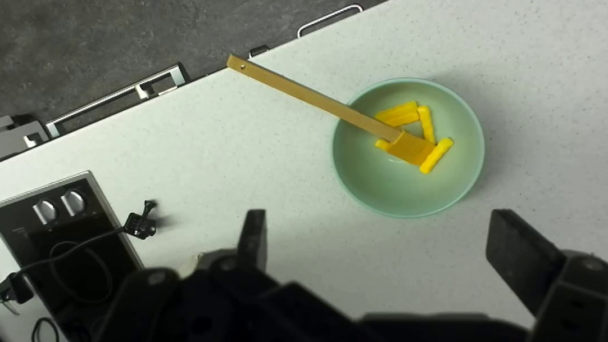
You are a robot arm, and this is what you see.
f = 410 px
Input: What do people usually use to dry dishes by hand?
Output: A dish towel
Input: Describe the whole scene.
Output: A light speckled countertop is seen from above, with a pale green bowl holding yellow pieces and a spatula. At the lower left is a black cooktop with silver knobs and a dark cable, and a dark floor shows beyond the counter's edge. Black gripper fingers are visible along the bottom of the photo.
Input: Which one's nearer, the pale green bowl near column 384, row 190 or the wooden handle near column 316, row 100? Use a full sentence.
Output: Measured from the camera, the closer of the pale green bowl near column 384, row 190 and the wooden handle near column 316, row 100 is the wooden handle.
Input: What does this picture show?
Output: It shows a robot gripper over a kitchen counter with a bowl of yellow pieces and a spatula, near a black cooktop.
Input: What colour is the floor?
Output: The floor is dark grey.
